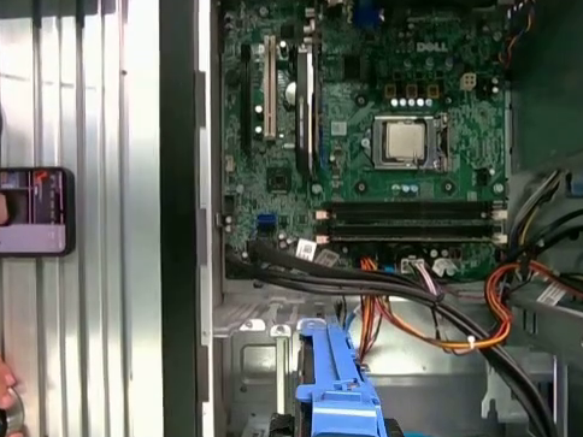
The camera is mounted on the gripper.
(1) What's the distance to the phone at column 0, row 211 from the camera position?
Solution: 43.0 cm
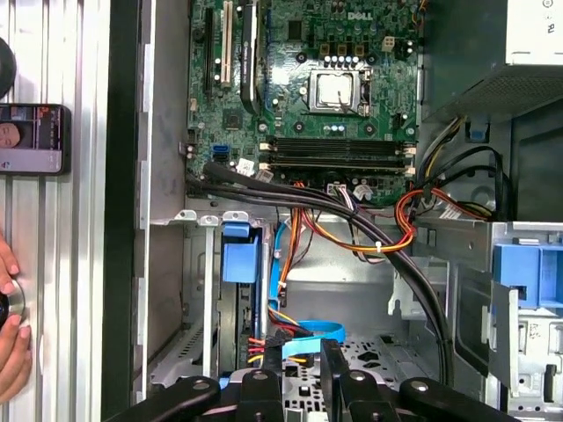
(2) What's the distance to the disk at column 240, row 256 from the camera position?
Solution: 23.5 cm
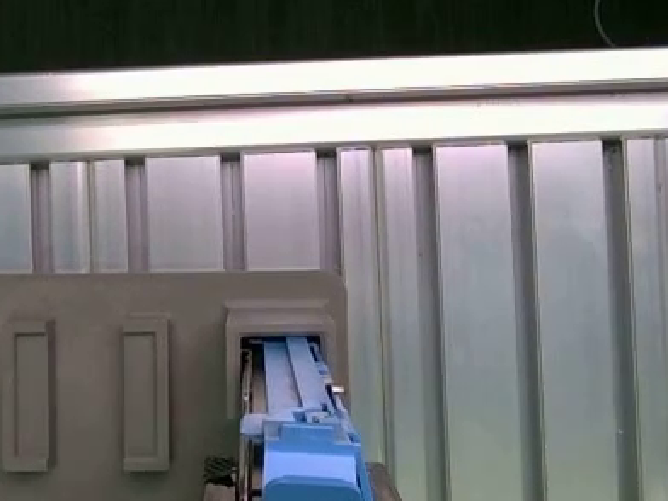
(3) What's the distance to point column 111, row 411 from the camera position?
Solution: 26.3 cm
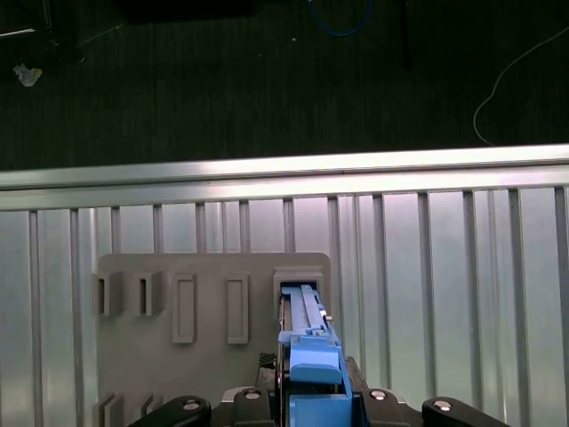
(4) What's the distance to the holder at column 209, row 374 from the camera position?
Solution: 30.5 cm
